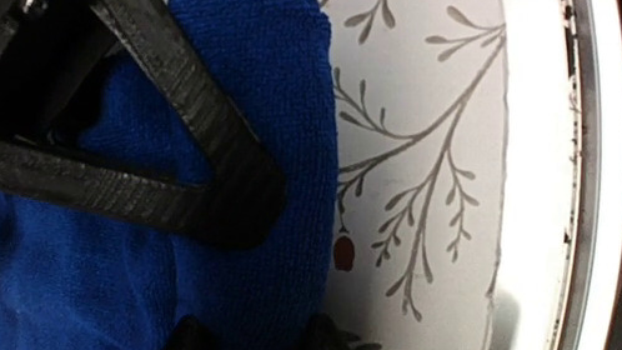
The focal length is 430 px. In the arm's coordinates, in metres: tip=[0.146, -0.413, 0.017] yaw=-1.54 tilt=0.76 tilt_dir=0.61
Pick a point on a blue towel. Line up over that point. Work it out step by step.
Blue towel: pixel (68, 298)
Spot straight below the gripper: (256, 332)
Offset right in the image ≈ -0.066 m
Offset up in the image ≈ -0.002 m
Image right, in the arm's axes = (cos(yaw), sin(yaw)) = (cos(-1.54), sin(-1.54)) = (0.031, -1.000)
Image up, in the arm's axes = (-sin(yaw), cos(yaw)) = (1.000, 0.031)
Move = offset right × image right + offset up × image up = -0.066 × (0.031, -1.000) + (-0.002) × (1.000, 0.031) = (-0.004, 0.066) m
Target = tip + move = (0.146, -0.413) + (-0.004, 0.066) = (0.142, -0.347) m
Length of the move = √((-0.004)² + 0.066²) = 0.066 m
Lined up already (within 0.02 m)? 0.066 ≥ 0.02, so no
